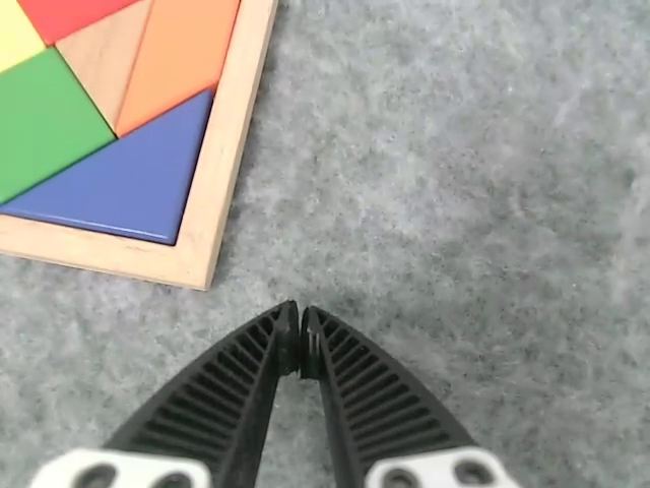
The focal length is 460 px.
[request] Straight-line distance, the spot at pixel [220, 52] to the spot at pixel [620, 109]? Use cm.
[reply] 13.2 centimetres
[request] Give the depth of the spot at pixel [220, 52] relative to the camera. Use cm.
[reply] 14.4 centimetres
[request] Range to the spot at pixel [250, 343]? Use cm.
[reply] 11.0 centimetres
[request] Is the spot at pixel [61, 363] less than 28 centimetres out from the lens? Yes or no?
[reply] yes
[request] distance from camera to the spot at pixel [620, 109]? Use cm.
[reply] 15.5 centimetres
